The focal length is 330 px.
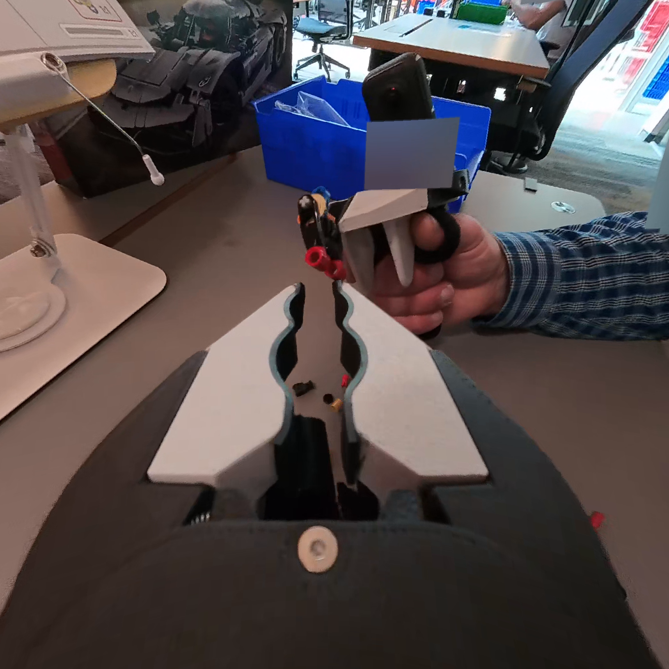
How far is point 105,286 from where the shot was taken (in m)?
0.312

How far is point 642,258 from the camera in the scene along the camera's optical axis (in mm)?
302

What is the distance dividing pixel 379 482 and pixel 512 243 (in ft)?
0.901

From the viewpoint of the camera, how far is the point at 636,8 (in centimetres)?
134.0

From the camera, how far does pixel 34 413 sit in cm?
23.1

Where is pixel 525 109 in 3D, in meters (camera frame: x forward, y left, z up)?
(1.560, -0.898, 1.071)

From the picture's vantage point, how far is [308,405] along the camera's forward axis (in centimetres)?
26.1

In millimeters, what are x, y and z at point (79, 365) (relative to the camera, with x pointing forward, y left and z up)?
(259, 206, -24)

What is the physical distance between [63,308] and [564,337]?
474mm

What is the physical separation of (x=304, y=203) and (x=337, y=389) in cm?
17.6

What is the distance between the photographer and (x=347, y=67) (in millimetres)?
3535

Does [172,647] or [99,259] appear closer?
[172,647]

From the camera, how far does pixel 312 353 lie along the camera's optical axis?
293mm

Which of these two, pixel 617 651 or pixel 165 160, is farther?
pixel 165 160

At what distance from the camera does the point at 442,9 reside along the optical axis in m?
2.171

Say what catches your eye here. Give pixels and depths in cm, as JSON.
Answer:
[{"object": "blue bin", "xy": [310, 152], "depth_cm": 42.5}, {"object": "grey table", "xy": [203, 250], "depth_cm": 36.8}]

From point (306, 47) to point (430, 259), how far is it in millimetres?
4739

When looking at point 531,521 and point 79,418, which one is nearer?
point 531,521
